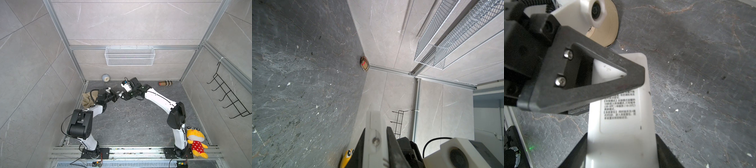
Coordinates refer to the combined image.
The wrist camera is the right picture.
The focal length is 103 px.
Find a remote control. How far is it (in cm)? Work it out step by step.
Pixel: (620, 127)
Opposite edges: (589, 111), (652, 111)
Size in the image = 652 - 589 = 63 px
Actual size ~ 5.1 cm
Depth = focal length * actual size / size in the image = 103 * 5.1 / 63 = 8.3 cm
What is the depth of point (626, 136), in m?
0.076
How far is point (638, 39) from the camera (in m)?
0.312
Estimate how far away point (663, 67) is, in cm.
27.3
